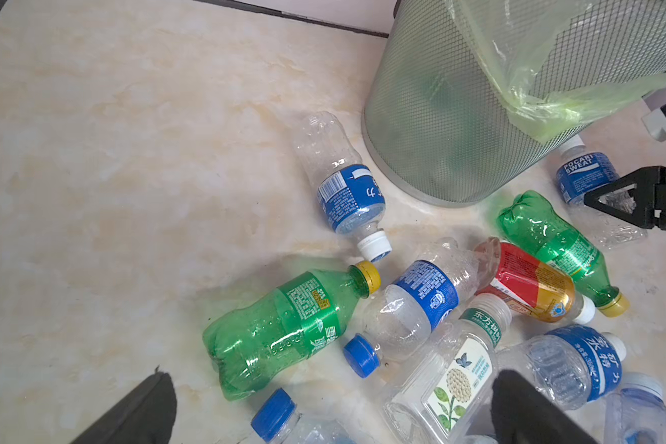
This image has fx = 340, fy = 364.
Prompt: Give the lateral move that would center the gripper on the white-capped bottle at 349,195.
a: 22 mm right b: 22 mm left
Response: a

Prompt: Hey, is the green bottle at 262,337 within 100 mm of your fingertips right now?
a: No b: Yes
Response: a

Prompt: How far must the arm move sideways so the gripper is aligned with the blue label at 427,283?
a: 93 mm right b: 93 mm left
Response: a

Prompt: what's the forward distance to the white-capped bottle at 349,195 from the fingertips along the gripper's pointing direction
a: 124 mm b: 240 mm
Response: b

